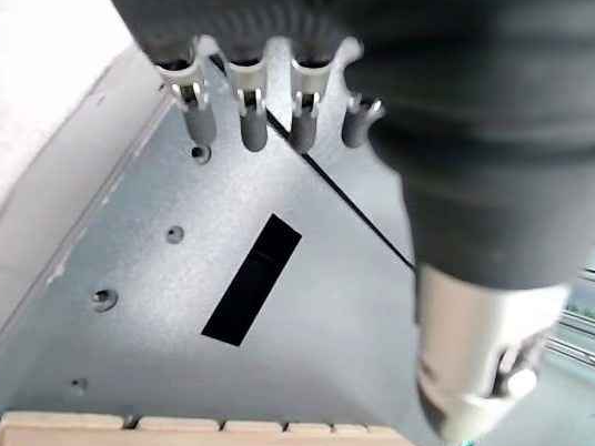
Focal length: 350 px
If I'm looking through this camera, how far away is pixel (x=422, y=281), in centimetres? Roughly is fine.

Approximately 8 cm

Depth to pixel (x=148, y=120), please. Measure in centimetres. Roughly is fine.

Approximately 21 cm

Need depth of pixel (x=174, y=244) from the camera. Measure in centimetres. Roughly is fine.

Approximately 21 cm

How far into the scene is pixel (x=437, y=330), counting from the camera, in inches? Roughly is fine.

Approximately 3 in

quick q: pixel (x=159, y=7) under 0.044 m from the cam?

No

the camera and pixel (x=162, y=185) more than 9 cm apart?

Yes

